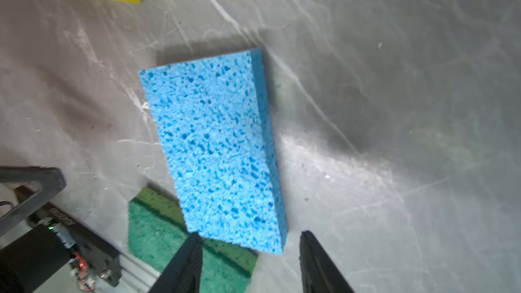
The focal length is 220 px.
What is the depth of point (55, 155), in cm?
25.1
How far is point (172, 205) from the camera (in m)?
0.190
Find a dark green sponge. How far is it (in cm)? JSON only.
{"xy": [157, 228], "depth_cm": 18.1}
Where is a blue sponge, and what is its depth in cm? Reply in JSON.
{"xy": [207, 95], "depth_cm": 12.4}
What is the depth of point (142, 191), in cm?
19.3
